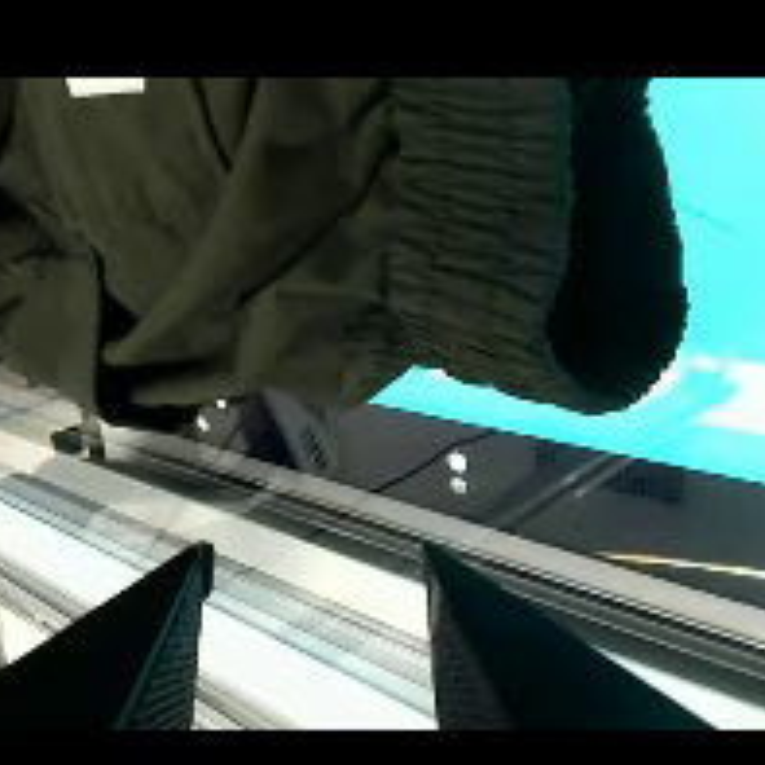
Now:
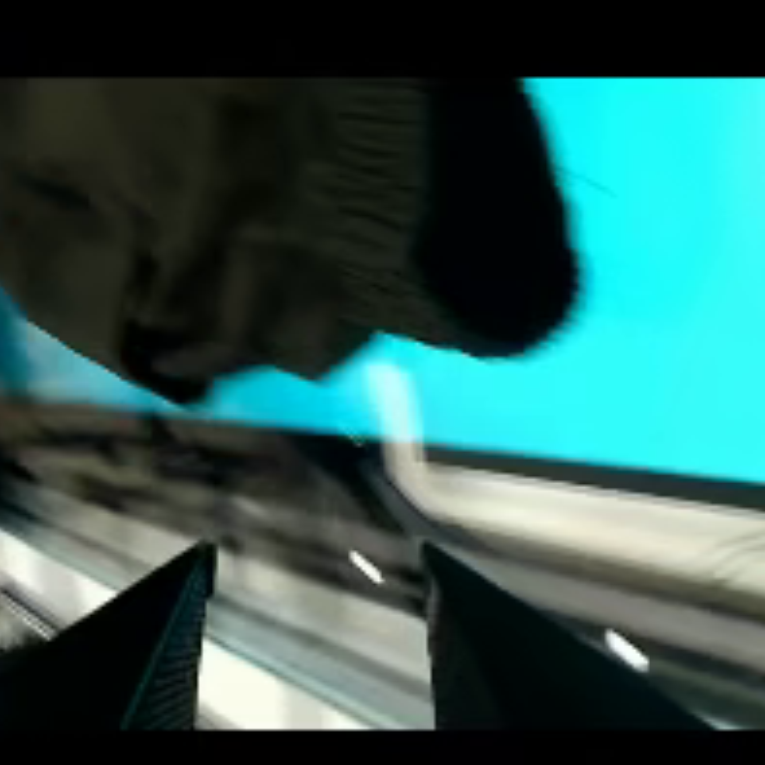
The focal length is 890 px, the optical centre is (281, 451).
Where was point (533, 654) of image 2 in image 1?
on the gripper
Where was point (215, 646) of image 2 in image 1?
[89, 548]
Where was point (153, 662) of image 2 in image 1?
on the gripper
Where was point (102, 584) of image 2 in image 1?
out of view
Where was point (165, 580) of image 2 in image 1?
on the gripper
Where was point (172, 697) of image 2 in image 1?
on the gripper
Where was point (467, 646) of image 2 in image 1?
on the gripper
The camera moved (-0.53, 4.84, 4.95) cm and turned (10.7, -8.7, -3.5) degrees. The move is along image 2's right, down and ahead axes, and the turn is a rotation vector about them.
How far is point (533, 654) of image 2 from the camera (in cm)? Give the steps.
In image 1: it moves with the camera, so can't triangulate
Estimated depth ≈ 11.7 cm
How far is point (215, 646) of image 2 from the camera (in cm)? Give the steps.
In image 1: (89, 548)
Lens distortion: small
Without the rotation = (89, 548) rotated by (-10.7, 8.7, 3.5) degrees = (212, 710)
Shift in y = 710 - 646 = 64 px
Pixels from centre = 710 - 451 = 259 px
Depth = (focal length × move down - pixels from centre × move ahead) / shift = (890 × 4.84 - 259 × 4.95) / 64 = (4307.6 - 1282.05) / 64 = 3025.55 / 64 = 47.3 cm
